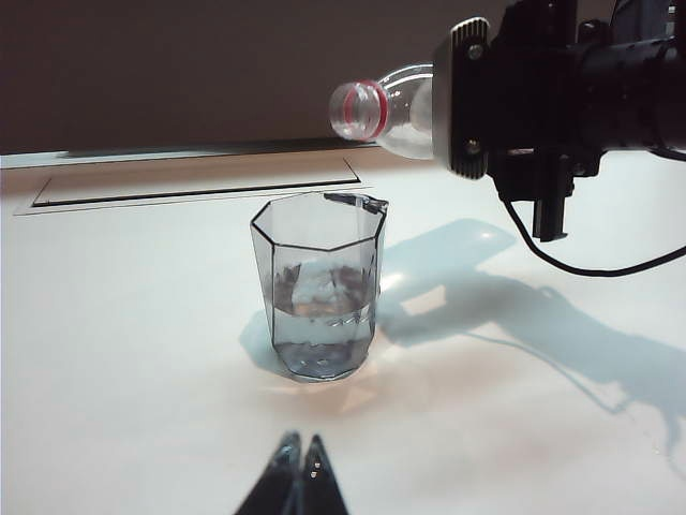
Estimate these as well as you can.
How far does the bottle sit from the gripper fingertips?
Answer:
approximately 24 cm
